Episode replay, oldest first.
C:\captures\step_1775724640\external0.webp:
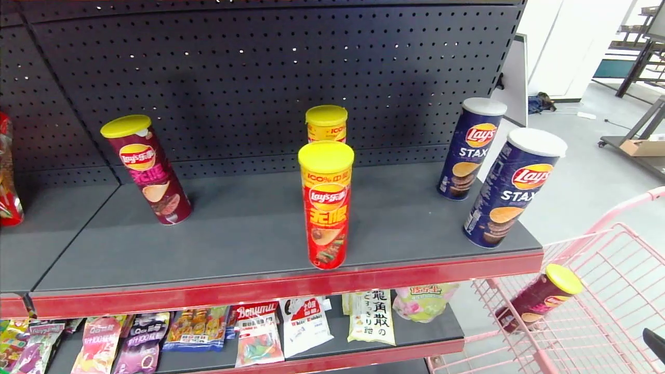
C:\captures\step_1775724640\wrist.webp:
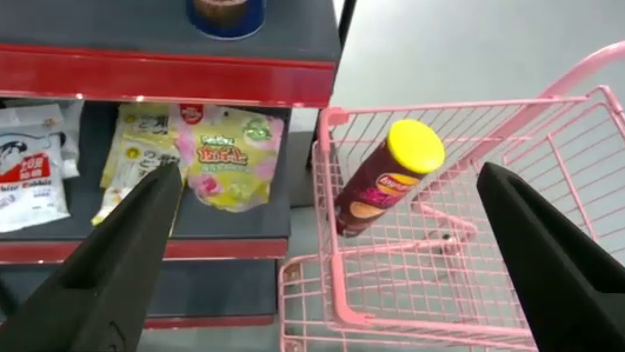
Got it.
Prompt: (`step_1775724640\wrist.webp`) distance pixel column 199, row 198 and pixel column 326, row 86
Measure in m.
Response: 0.429 meters.

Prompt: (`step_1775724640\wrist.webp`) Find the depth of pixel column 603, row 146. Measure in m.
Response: 1.679 meters.

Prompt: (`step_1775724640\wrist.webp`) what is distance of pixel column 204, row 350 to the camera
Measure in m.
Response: 1.012 meters.

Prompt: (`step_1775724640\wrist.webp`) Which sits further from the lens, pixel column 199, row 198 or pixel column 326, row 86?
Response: Pixel column 199, row 198.

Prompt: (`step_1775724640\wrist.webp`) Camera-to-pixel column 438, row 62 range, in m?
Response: 1.821 meters.

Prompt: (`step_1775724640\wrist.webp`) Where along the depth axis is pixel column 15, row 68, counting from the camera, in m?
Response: 0.283 meters.

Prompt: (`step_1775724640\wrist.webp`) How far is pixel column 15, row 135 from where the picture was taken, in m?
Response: 0.632 meters.

